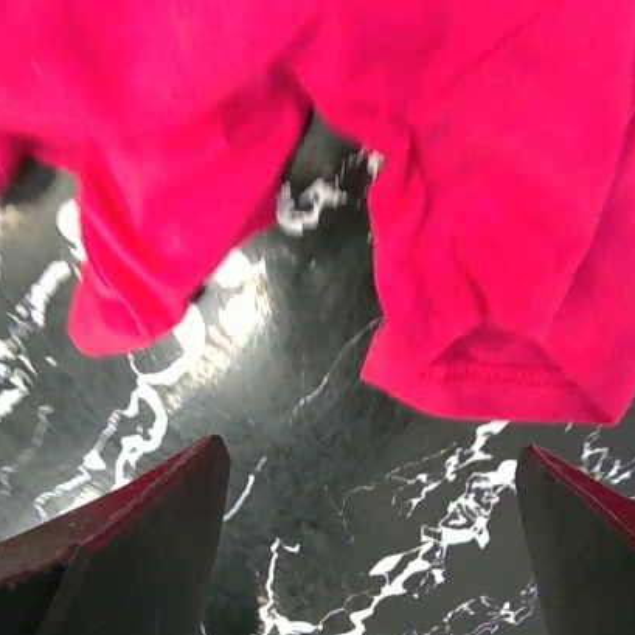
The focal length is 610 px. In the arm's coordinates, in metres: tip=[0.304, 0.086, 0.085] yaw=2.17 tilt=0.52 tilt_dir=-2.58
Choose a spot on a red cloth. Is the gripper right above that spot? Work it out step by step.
Red cloth: at (572, 146)
Where the gripper would land: (362, 364)
Error right in the image ≈ 0.059 m
Error up in the image ≈ 0.072 m
Image right, in the arm's axes = (cos(yaw), sin(yaw)) = (cos(2.17), sin(2.17)) = (-0.564, 0.826)
Image up, in the arm's axes = (-sin(yaw), cos(yaw)) = (-0.826, -0.564)
Move = error right · image right + error up · image up = 0.059 · (-0.564, 0.826) + 0.072 · (-0.826, -0.564) = (-0.093, 0.008) m
Target = tip + move = (0.304, 0.086) + (-0.093, 0.008) = (0.211, 0.094) m
Length of the move = √((-0.093)² + 0.008²) = 0.093 m
Lined up (within 0.02 m)? 0.093 ≥ 0.02, so no
